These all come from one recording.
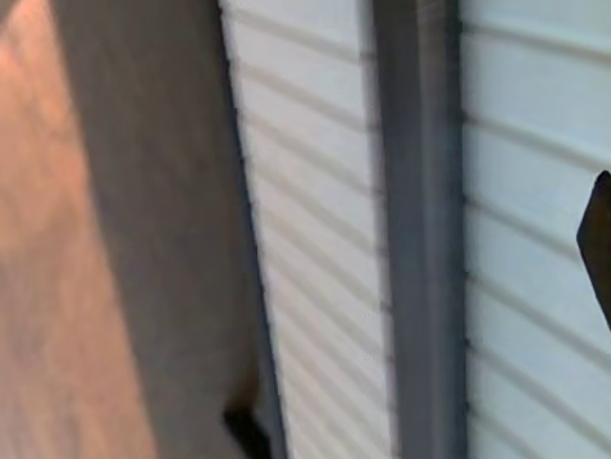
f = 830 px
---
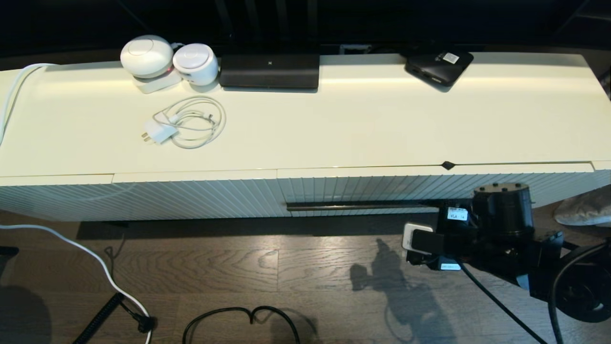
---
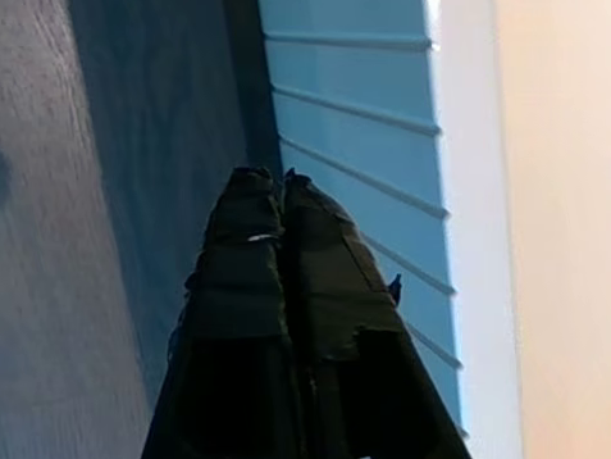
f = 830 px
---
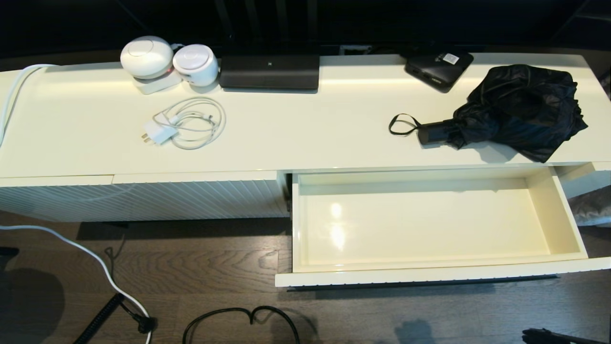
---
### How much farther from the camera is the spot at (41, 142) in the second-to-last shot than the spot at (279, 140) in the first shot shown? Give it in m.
0.261 metres

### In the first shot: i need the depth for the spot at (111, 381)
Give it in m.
0.494 metres

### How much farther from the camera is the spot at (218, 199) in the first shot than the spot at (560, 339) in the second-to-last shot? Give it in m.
0.099 metres

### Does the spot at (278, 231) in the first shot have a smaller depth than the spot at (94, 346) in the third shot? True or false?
True

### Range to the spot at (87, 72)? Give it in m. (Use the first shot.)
0.419 metres

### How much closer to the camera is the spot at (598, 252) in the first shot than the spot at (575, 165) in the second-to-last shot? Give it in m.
0.238 metres

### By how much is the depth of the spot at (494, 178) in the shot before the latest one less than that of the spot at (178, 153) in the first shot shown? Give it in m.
0.257 metres

